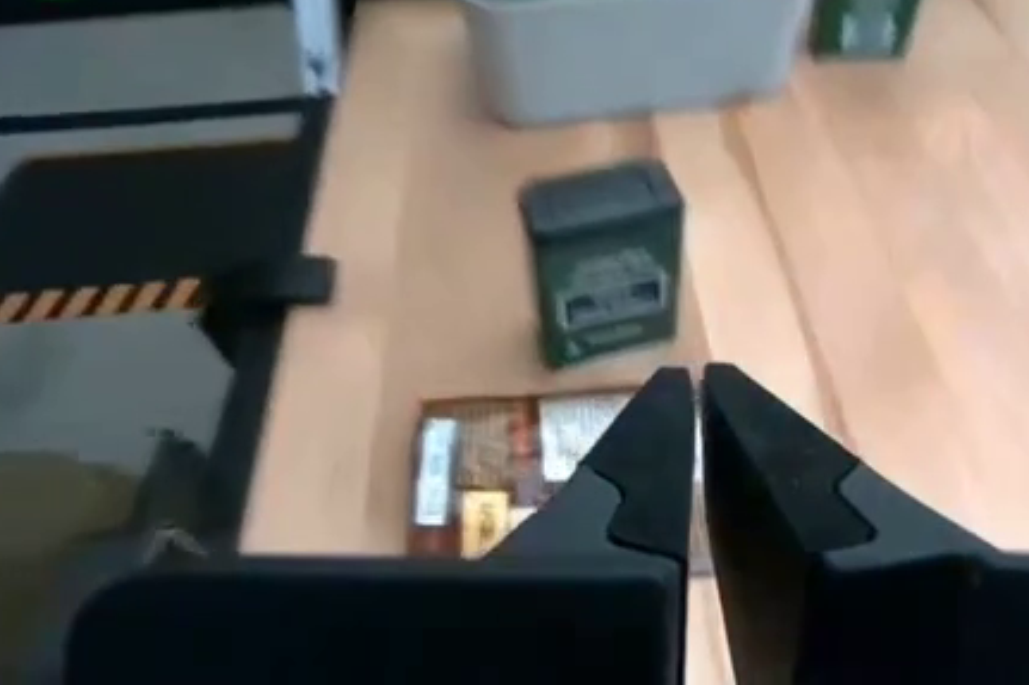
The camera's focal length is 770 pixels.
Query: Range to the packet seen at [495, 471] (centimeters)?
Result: Close to 27.6 centimeters.
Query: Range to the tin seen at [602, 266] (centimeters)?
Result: Close to 28.7 centimeters.
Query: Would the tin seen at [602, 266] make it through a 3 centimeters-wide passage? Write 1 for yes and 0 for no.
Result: 0
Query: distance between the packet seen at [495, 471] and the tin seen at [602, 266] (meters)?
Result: I'd say 0.084 meters.
